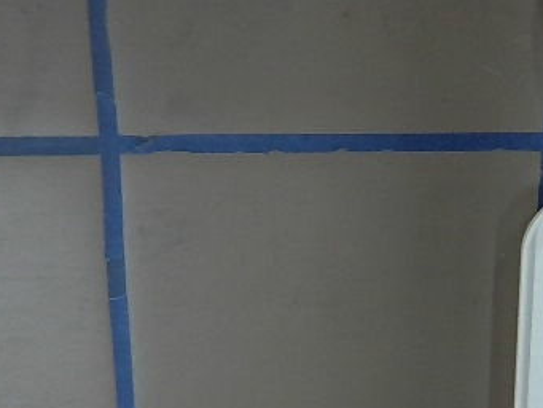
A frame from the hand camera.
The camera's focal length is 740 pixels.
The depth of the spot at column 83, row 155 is 40.1 centimeters.
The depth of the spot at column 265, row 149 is 39.9 centimeters.
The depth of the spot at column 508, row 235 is 40.7 centimeters.
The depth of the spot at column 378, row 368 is 42.6 centimeters.
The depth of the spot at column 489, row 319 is 41.9 centimeters.
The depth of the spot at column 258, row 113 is 39.5 centimeters.
